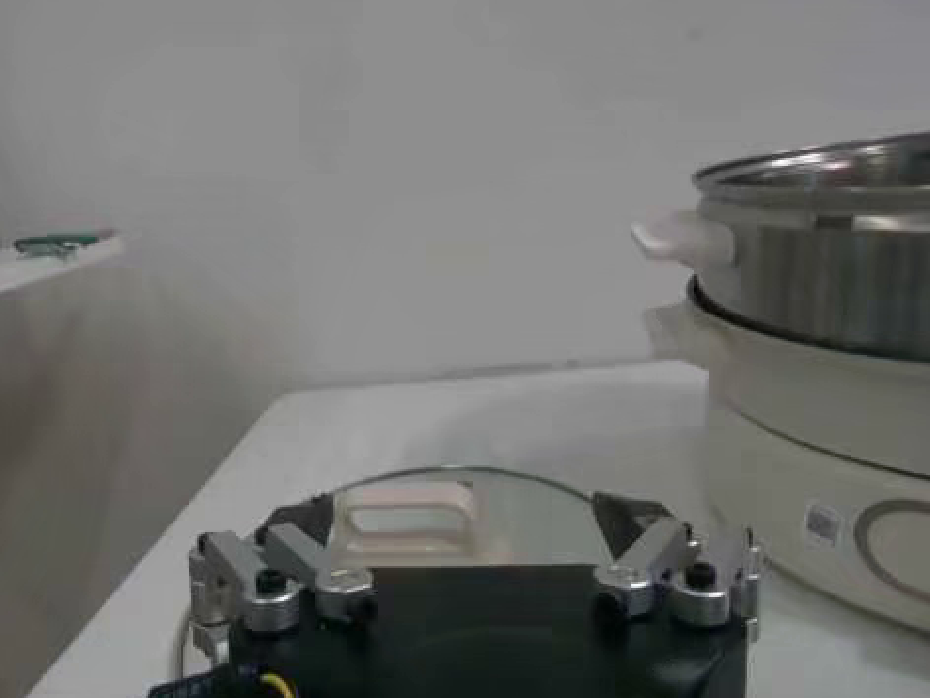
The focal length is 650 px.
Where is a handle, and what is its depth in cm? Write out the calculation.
Location: (690, 239)
Endpoints: (637, 240), (733, 240)
Span in the image = 733 − 637 = 96 px
True span ≈ 5.1 cm
Depth = focal length × true span ÷ span in the image = 650 × 5.1 ÷ 96 = 34.5 cm
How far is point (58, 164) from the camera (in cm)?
73.1
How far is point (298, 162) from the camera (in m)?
0.693
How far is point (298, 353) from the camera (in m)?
0.767
